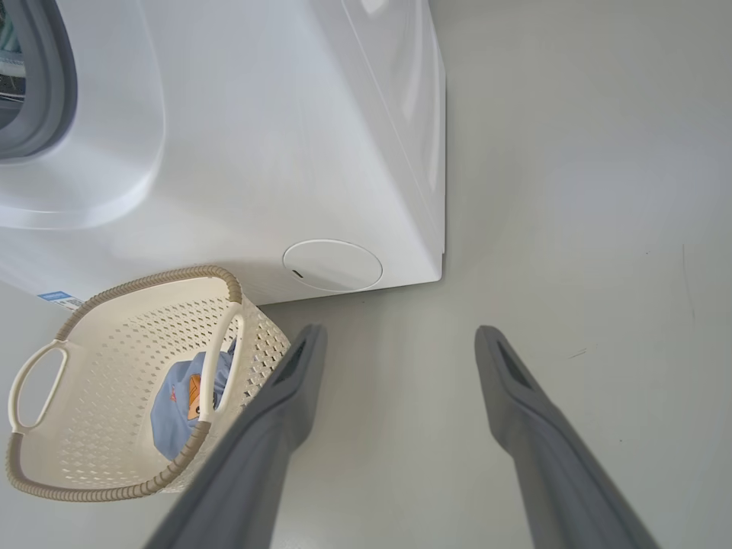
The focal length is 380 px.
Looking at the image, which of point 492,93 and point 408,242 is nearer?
point 408,242

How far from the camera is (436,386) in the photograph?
1.251ft

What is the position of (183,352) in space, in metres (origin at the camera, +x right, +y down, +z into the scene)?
(-0.275, 0.118, 0.576)

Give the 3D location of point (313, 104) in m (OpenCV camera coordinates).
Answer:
(-0.033, -0.111, 0.243)

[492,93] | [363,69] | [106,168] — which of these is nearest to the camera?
[363,69]

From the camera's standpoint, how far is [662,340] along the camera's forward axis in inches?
12.23

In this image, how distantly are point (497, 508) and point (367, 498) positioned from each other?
12.3cm

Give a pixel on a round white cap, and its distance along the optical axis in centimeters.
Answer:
[332,264], 41.9 centimeters

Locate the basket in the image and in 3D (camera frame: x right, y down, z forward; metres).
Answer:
(98,380), at (-0.352, 0.141, 0.502)

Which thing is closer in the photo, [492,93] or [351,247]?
[351,247]

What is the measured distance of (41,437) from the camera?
16.92 inches

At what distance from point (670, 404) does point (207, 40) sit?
0.428 meters

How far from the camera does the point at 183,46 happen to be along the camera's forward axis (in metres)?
0.218

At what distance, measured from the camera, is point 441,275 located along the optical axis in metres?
0.425

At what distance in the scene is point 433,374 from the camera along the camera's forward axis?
1.277 feet

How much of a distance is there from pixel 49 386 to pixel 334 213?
1.393ft

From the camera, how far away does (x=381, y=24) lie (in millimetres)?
300

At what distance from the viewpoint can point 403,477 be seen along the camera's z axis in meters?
0.353

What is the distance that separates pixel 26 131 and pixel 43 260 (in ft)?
0.708
